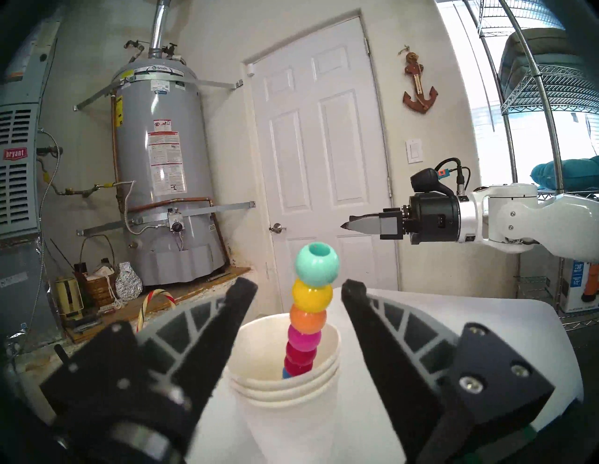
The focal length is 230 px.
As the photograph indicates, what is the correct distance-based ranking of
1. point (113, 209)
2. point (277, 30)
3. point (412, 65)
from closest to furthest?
point (412, 65), point (277, 30), point (113, 209)

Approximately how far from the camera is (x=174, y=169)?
130.2 centimetres

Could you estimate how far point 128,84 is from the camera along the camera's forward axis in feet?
3.82

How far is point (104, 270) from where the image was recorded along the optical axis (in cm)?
107.6

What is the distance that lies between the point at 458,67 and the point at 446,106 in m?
0.20

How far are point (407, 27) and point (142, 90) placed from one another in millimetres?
1520

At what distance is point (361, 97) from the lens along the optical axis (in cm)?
115.6

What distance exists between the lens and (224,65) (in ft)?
5.04

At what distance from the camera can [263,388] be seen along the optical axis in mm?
121

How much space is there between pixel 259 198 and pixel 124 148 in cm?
88.4

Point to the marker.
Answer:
(311, 307)

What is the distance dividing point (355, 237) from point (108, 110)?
1.99 metres

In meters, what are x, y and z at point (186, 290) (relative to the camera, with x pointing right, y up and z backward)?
(-0.635, -0.342, -1.252)

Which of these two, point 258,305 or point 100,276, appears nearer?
point 100,276

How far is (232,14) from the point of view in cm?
145.2

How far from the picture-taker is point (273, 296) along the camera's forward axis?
5.310 ft

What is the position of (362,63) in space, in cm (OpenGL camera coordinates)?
(34.6, 90.3, -111.8)

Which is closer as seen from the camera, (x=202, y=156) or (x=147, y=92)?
(x=147, y=92)
